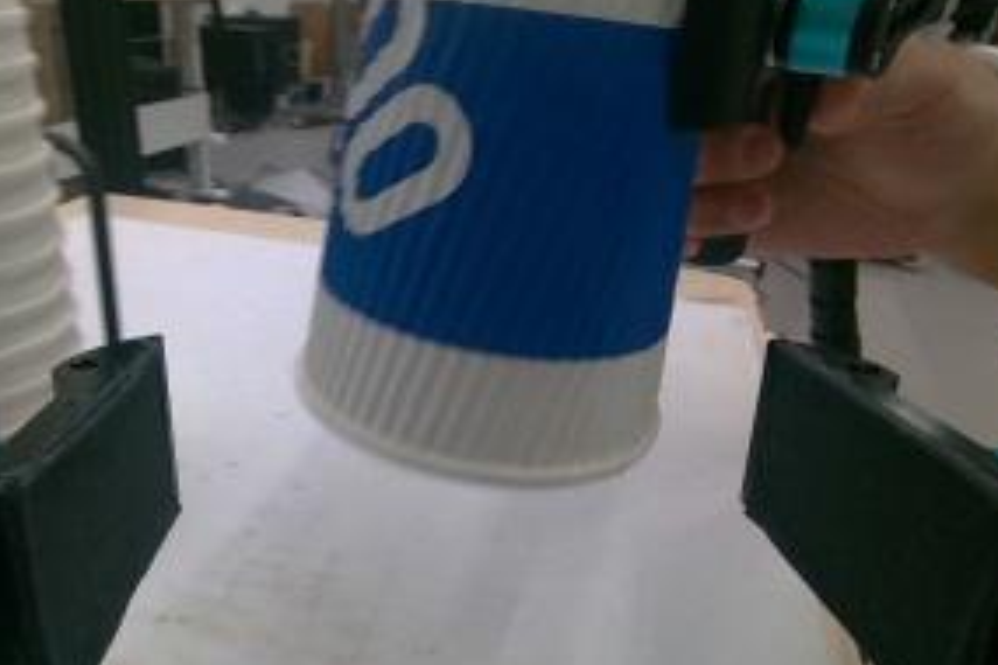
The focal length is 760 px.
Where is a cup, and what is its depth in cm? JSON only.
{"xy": [481, 358], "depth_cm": 12.5}
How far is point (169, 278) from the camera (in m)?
0.496
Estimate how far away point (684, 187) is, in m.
0.127
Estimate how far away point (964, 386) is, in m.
1.708
